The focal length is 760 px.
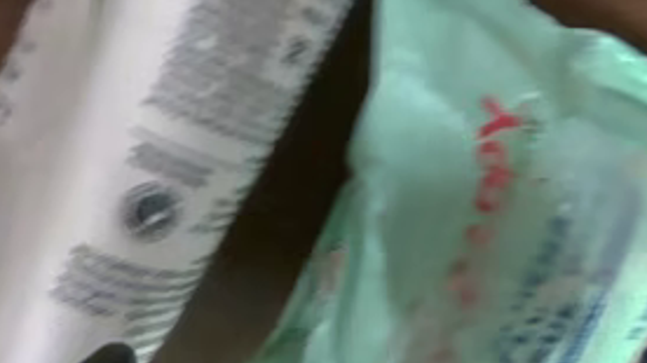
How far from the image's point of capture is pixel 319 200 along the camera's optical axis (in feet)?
0.502

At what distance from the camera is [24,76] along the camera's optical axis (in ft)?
0.455

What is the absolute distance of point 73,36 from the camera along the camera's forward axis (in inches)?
4.83

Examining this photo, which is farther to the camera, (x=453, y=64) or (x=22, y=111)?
(x=22, y=111)

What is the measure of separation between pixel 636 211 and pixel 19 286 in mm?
90

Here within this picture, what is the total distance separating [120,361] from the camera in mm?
93

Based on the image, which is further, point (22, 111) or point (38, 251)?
point (22, 111)

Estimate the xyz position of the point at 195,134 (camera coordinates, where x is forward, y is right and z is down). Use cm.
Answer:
(10.4, -1.7, -0.7)

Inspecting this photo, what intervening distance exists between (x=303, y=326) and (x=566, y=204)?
5.7cm

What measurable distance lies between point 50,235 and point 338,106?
6.3 cm

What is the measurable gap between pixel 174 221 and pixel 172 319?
0.023 m

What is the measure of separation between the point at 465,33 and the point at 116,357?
6.6 centimetres

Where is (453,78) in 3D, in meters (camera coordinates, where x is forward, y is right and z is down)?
(0.112, 0.020, -0.015)

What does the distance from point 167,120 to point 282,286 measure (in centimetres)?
6.3

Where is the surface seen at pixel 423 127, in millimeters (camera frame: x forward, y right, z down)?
(114, 15, -8)

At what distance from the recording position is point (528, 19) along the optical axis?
12.8 centimetres

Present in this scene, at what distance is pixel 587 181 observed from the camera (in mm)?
109

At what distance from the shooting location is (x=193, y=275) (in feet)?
0.389

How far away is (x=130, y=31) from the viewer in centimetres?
10.3

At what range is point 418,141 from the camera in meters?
0.115
